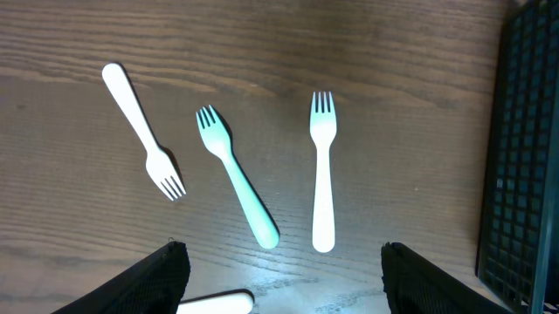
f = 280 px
<question>Tell me how far the end effector's fingertips are from the white handle located at (115, 78). (in metres) Reply in plain English.</question>
<answer>About 0.292 metres.</answer>
<question>Say the depth of the white fork located at (162, 171). (in metres) Reply in plain English.</question>
<answer>About 0.290 metres from the camera.</answer>
<question>What's the lateral misalignment of the white fork located at (162, 171) relative to the jaws? (in metres) Reply in plain English.</question>
<answer>It's 0.123 metres to the left.</answer>
